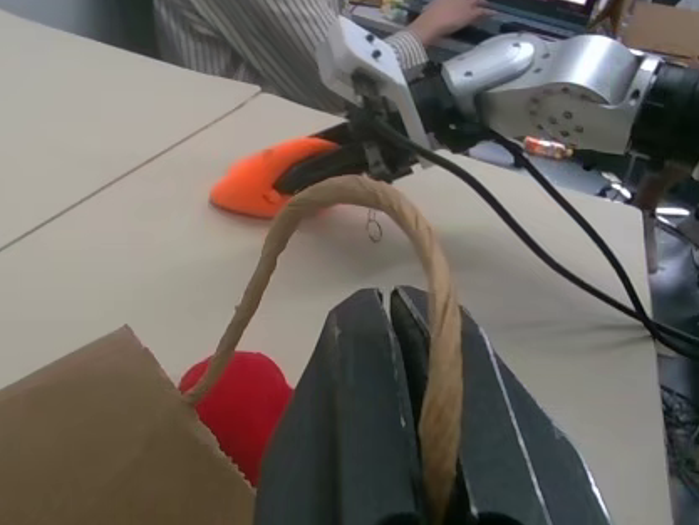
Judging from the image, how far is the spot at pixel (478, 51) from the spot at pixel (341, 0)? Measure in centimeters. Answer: I'd say 69.2 centimeters.
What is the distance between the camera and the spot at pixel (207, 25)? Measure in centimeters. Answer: The depth is 97.2 centimeters.
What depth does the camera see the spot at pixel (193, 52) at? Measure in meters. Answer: Close to 0.987 meters.
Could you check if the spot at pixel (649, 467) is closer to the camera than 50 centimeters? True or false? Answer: True.
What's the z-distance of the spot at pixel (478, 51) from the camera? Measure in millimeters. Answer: It's roughly 441 millimeters from the lens.
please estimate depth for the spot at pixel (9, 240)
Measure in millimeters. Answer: I'd estimate 419 millimeters.
